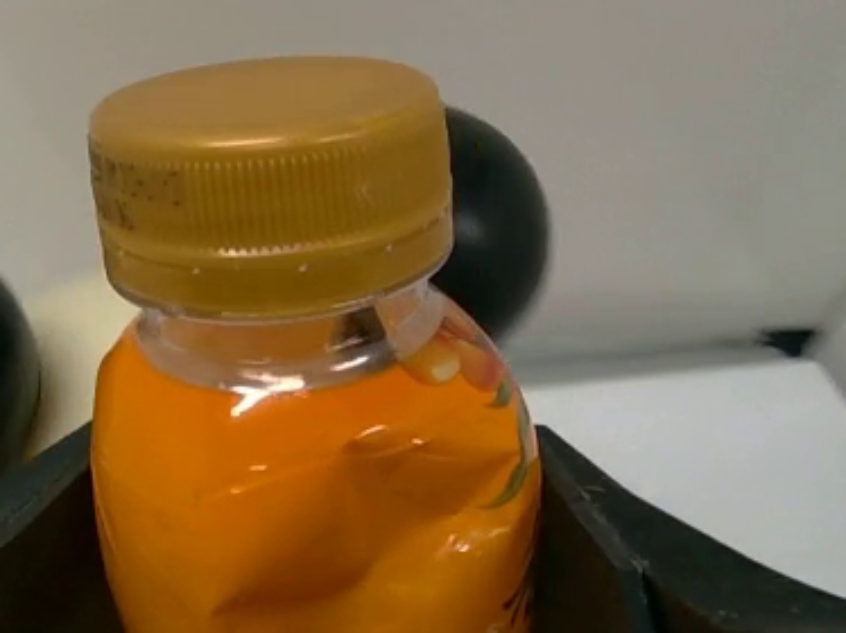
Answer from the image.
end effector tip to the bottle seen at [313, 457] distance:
2.3 in
